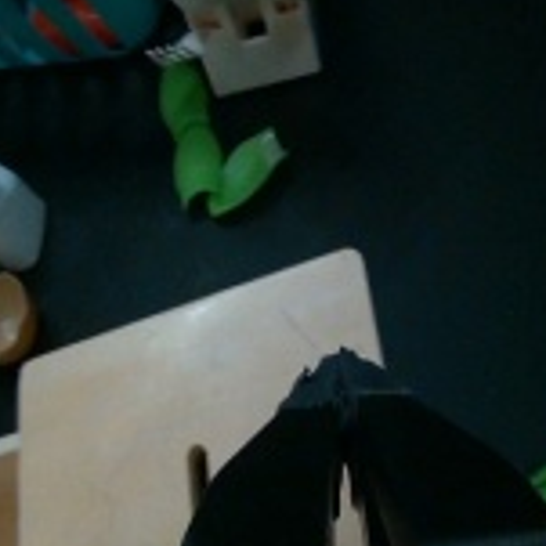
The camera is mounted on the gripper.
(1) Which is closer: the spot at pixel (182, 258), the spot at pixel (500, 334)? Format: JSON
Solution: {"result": "spot at pixel (500, 334)"}
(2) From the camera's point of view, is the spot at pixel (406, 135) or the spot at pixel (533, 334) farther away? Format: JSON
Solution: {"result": "spot at pixel (406, 135)"}
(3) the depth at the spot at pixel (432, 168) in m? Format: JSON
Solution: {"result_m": 0.327}
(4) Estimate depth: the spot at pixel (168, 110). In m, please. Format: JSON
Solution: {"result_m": 0.376}
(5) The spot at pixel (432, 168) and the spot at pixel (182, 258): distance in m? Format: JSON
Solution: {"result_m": 0.153}
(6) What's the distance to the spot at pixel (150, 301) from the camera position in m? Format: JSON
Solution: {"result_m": 0.345}
